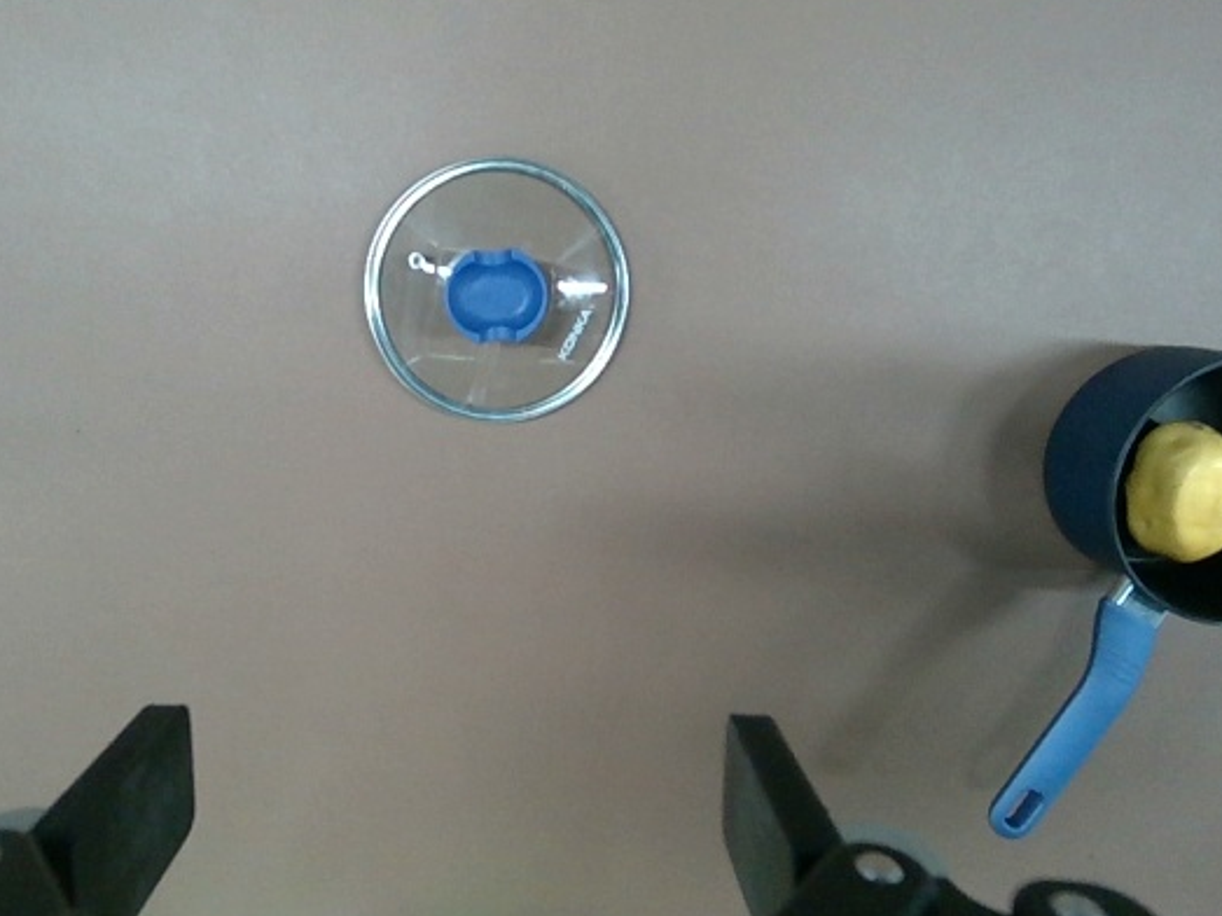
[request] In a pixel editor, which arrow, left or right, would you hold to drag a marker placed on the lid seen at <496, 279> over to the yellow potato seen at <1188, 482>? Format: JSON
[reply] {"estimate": "right"}
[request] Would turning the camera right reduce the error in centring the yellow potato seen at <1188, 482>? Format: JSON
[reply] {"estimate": "yes"}
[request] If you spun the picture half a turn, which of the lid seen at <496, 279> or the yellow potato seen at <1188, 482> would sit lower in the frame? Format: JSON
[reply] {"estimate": "the lid"}
